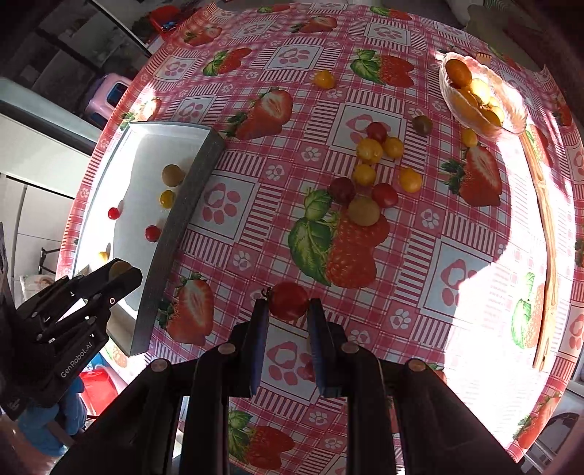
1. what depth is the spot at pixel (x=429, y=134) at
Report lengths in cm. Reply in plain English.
The depth of the spot at pixel (x=429, y=134) is 18.2 centimeters.
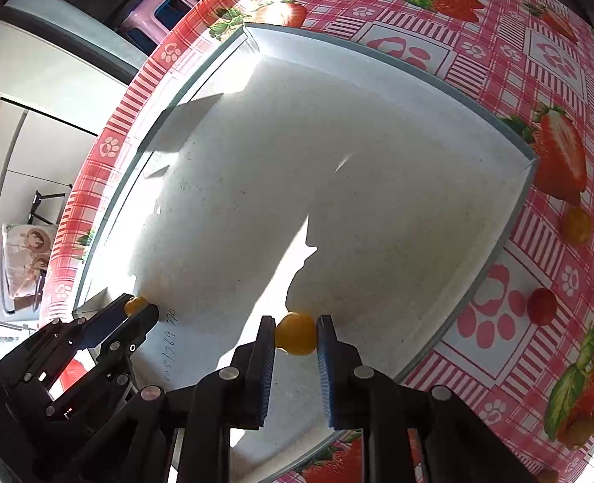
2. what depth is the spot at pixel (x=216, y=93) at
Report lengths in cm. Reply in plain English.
The depth of the spot at pixel (x=216, y=93) is 17.3 centimeters.
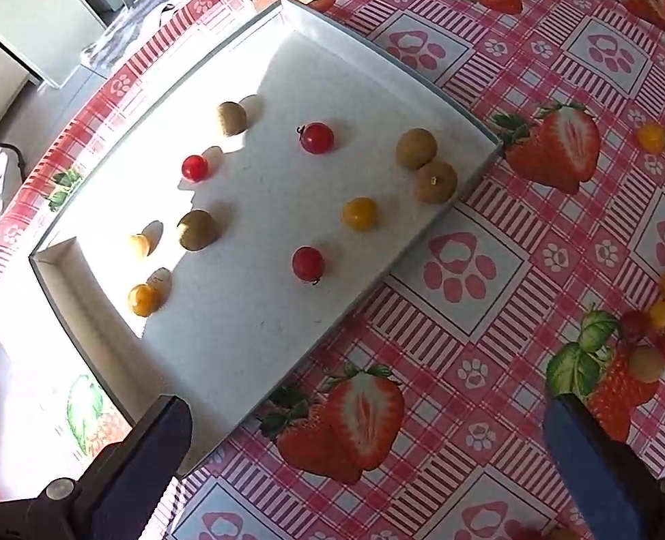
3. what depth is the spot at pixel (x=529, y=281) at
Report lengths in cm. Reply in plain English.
The depth of the spot at pixel (x=529, y=281) is 25.0 centimeters.
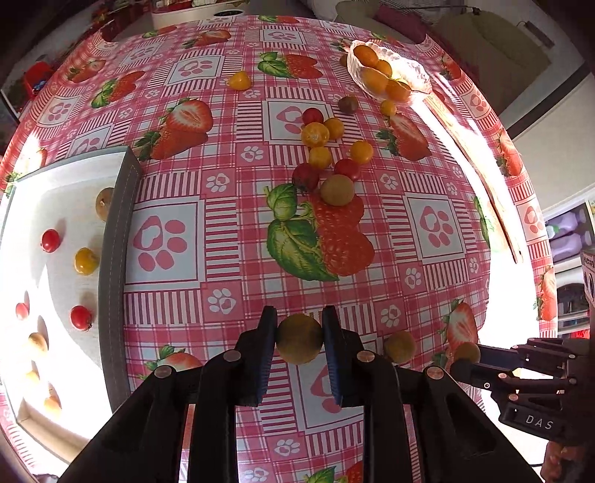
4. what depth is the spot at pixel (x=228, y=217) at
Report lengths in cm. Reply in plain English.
The depth of the spot at pixel (x=228, y=217) is 16.8 centimeters.
